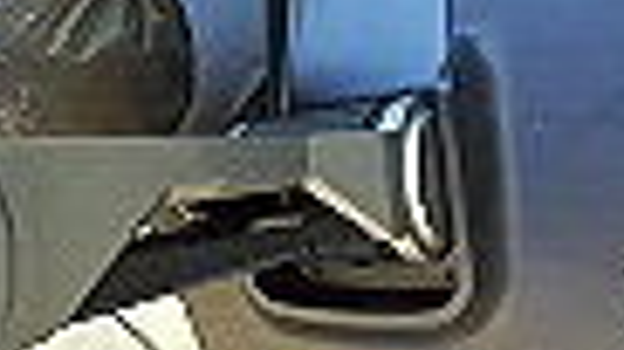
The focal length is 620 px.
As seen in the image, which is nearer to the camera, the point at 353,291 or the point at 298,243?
the point at 298,243

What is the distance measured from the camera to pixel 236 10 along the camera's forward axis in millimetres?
611

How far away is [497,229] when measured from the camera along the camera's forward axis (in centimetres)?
47.5

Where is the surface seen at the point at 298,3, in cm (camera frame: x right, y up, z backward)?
(-1.4, 16.9, -59.7)

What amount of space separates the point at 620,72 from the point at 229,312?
443mm

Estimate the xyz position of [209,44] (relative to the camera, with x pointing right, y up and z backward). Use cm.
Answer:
(-10.3, 13.1, -60.8)

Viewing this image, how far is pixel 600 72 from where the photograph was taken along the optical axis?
446 mm

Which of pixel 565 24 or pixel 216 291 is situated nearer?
pixel 565 24

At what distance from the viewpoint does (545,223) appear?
46.5 centimetres

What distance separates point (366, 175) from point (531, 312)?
0.18 metres

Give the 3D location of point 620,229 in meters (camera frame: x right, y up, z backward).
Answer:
(0.217, -0.038, -0.444)

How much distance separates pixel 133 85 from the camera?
0.42m

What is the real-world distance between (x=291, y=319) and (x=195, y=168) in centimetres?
37.4

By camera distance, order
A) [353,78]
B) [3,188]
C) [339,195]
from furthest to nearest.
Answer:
[353,78] → [339,195] → [3,188]

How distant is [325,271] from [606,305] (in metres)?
0.24

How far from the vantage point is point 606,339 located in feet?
1.48

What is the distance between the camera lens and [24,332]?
7.69 inches

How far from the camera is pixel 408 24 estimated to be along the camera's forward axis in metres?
0.53

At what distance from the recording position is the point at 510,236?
473mm

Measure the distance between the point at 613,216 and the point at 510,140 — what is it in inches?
3.46

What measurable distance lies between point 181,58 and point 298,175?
14.4cm

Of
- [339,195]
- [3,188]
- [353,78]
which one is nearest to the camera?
[3,188]

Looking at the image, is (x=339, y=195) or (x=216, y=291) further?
(x=216, y=291)
